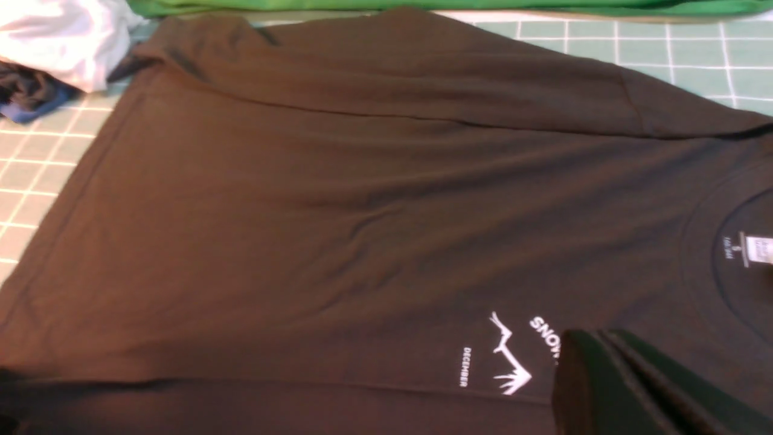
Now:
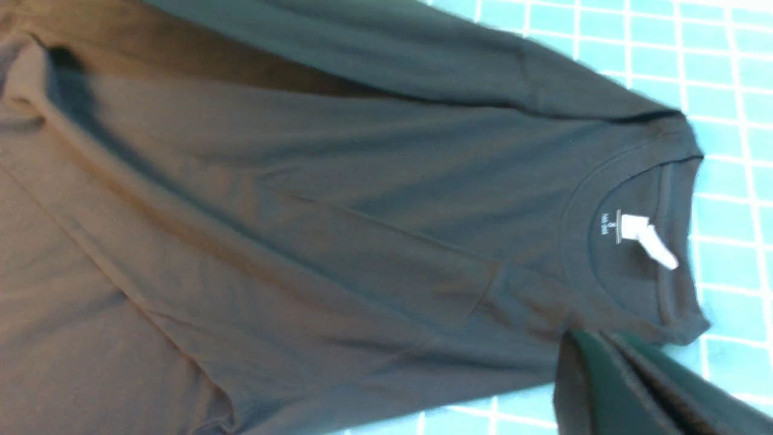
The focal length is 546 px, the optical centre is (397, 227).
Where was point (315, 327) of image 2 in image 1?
[428, 366]
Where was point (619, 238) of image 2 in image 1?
[747, 261]
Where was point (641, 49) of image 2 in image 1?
[742, 73]
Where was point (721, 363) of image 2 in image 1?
out of view
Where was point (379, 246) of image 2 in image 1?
[486, 282]
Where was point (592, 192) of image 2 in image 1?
[711, 215]
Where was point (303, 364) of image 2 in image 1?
[419, 404]
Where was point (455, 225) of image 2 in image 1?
[563, 257]
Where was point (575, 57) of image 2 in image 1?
[672, 82]
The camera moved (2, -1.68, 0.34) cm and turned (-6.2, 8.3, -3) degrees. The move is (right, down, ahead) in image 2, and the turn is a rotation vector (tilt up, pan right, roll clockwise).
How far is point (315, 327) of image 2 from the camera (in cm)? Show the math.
Same point in image 1: (428, 366)
Lens distortion: small
Corrected for the turn = (428, 366) rotated by (6.2, -8.3, 3) degrees = (343, 304)
Parallax in x = 343 - 315 = 28 px
Pixels from centre = 343 - 397 = -54 px
Depth = (focal length * move right - pixels from centre * move ahead) / parallax = (546 * 2 - (-54) * 0.34) / 28 = (1092 - (-18.36)) / 28 = 1110.36 / 28 = 39.7 cm
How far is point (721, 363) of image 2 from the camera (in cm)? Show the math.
Same point in image 1: out of view, so can't triangulate
Depth by eye ~ 39.3 cm
